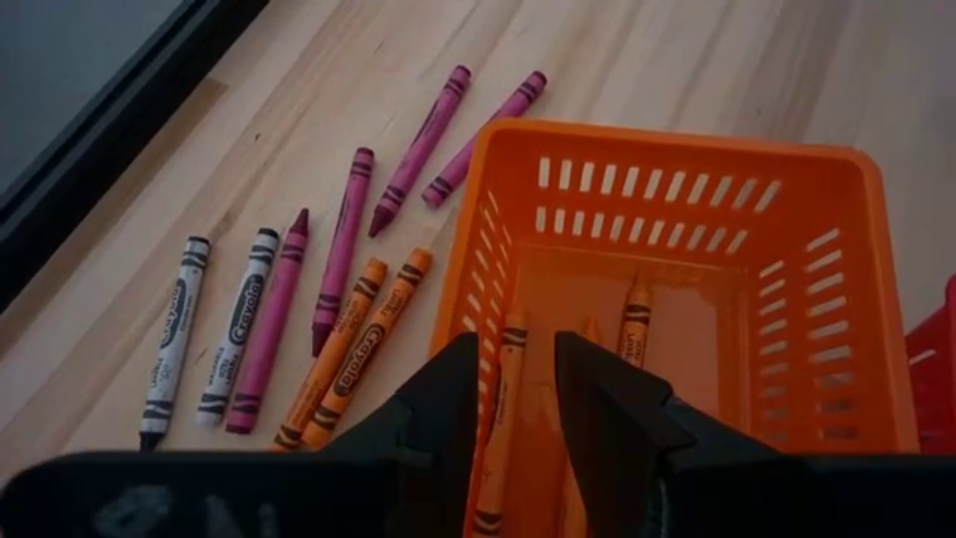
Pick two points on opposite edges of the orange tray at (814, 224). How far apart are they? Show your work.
True size: about 11.8 cm
Edges: (432, 344), (895, 279)
Apparent size = sqrt((895 - 432)^2 + (344 - 279)^2) = 468 px
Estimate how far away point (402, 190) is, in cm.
20.4
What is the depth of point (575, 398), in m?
0.090
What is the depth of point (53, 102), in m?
0.250
